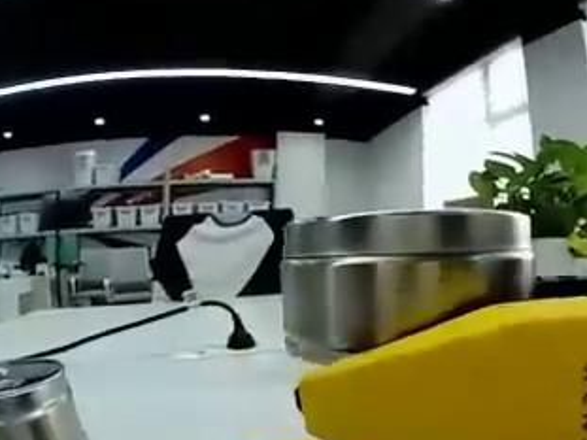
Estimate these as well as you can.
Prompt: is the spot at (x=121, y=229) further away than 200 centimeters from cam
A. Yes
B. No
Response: A

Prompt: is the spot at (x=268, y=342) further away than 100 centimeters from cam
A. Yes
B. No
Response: B

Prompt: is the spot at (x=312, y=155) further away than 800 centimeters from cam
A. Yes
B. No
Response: B

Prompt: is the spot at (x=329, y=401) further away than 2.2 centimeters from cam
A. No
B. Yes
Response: B

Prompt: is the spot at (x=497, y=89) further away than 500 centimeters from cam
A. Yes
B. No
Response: B

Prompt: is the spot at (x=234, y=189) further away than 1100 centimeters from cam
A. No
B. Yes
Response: A

